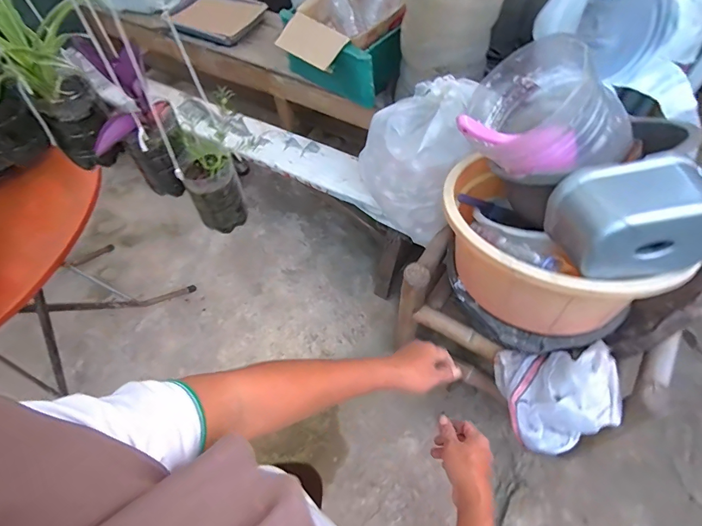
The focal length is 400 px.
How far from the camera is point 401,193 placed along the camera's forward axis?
107.4cm

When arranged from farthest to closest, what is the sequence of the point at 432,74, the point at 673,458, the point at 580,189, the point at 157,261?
the point at 157,261
the point at 673,458
the point at 432,74
the point at 580,189

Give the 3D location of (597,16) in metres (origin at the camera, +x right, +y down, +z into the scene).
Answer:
(0.662, -0.663, 1.054)

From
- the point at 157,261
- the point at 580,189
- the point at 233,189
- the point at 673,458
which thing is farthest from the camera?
the point at 157,261

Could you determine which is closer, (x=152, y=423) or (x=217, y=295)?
(x=152, y=423)

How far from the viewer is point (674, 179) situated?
2.221ft

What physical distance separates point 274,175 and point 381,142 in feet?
2.83

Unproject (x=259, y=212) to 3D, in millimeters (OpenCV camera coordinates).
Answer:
(-423, -234, 1840)

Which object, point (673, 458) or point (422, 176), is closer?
point (422, 176)

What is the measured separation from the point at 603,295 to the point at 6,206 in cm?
121.8

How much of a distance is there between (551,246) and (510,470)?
80.3 centimetres

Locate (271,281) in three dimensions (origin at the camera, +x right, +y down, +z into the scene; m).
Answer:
(-0.317, 0.076, 1.595)

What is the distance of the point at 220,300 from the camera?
1557 millimetres

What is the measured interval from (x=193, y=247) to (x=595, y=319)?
1.50 m

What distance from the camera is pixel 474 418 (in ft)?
4.36

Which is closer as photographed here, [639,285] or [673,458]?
[639,285]

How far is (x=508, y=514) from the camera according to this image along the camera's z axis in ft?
3.82

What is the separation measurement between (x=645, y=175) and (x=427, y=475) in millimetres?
1036

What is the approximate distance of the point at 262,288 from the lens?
1.57m

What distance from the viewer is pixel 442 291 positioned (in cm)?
119.0

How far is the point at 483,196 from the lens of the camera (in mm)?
1022

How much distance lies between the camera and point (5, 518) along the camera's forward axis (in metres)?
0.17

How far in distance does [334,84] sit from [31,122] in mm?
1084
